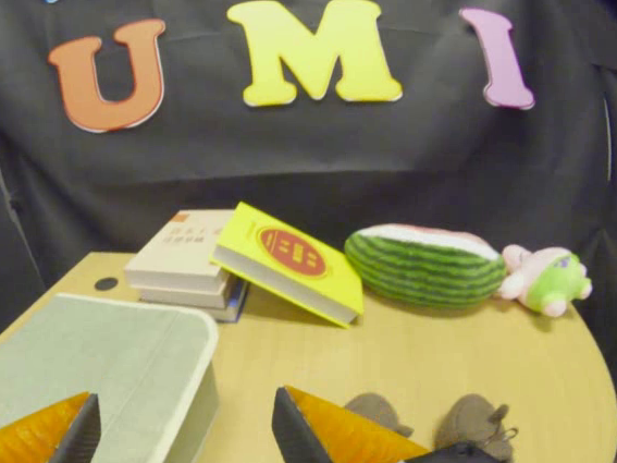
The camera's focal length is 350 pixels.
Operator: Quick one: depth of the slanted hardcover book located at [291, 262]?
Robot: 22.8 inches
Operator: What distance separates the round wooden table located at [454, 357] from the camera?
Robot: 19.6 inches
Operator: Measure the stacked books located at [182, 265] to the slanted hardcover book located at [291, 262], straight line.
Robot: 7.1 inches
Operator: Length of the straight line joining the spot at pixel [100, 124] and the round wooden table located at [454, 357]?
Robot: 36.7 inches
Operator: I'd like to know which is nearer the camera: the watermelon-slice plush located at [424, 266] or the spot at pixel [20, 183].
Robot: The watermelon-slice plush located at [424, 266]
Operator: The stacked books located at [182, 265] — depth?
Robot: 21.4 inches
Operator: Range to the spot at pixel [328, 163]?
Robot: 31.0 inches
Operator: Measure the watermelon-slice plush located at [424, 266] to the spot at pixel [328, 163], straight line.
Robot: 13.9 inches
